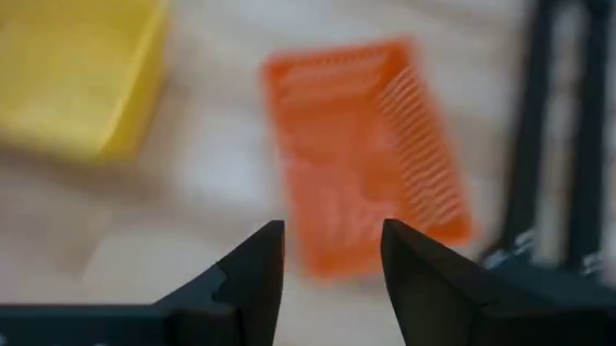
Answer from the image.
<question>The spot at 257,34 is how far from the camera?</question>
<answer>Its depth is about 33.8 cm.</answer>
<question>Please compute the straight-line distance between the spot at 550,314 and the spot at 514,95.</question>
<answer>37.2 cm or so.</answer>
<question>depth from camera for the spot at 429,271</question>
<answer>Roughly 7.5 cm.</answer>
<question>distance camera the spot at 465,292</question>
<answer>It's 6.4 cm away.</answer>
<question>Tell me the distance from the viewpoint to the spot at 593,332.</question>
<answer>Approximately 3.9 cm.</answer>
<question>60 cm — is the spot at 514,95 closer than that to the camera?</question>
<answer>Yes.</answer>
